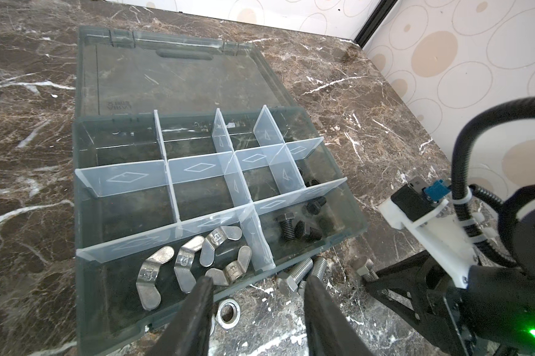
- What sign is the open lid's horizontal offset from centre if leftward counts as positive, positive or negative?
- positive
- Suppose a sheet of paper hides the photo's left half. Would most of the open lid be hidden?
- yes
